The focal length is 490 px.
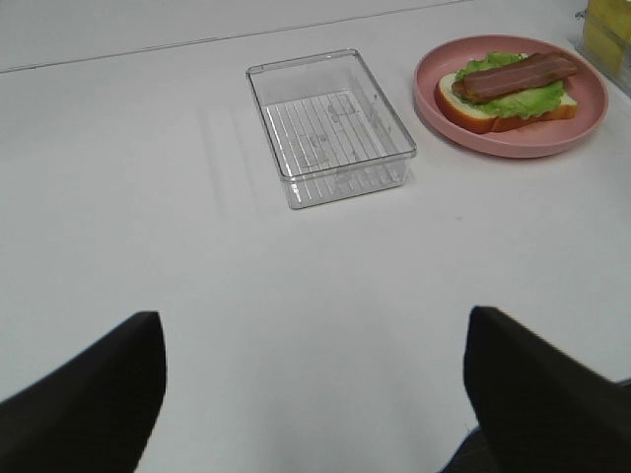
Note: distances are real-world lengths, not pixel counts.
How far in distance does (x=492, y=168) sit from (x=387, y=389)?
26.5cm

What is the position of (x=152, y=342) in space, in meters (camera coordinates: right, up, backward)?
(-0.036, -0.029, -0.110)

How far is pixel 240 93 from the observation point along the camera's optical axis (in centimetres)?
60.1

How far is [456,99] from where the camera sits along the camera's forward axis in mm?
549

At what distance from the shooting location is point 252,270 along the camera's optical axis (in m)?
0.430

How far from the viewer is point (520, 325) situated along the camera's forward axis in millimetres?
107

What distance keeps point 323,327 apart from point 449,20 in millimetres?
519

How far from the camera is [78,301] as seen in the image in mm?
413

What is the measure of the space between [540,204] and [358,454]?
293 millimetres

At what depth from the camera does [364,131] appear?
550mm

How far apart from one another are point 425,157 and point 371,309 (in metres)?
0.198

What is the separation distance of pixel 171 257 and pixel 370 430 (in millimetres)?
225

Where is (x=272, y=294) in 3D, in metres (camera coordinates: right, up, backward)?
(-0.035, -0.067, -0.413)

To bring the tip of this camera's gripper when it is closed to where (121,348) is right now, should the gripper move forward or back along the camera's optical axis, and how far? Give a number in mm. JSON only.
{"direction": "back", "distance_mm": 25}

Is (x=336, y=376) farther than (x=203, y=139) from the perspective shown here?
No

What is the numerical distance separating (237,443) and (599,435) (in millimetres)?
307

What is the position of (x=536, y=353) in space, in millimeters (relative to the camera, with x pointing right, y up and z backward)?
(42, -26, -93)

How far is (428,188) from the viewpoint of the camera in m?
0.491

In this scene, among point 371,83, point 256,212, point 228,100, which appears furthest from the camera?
point 228,100

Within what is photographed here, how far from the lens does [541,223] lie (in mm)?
457

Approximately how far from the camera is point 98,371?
0.087 m

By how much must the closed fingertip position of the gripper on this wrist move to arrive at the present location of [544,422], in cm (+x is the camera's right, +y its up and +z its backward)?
(4.1, -0.5, 3.5)

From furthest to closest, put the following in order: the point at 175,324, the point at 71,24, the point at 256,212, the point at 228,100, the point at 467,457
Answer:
the point at 71,24
the point at 228,100
the point at 256,212
the point at 175,324
the point at 467,457

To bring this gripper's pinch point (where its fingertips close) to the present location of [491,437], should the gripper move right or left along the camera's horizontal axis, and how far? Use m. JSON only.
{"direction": "right", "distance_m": 0.039}

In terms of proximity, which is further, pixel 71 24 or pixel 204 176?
pixel 71 24

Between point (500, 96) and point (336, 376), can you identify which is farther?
point (500, 96)

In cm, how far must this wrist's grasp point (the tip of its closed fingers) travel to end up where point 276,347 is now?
27.1
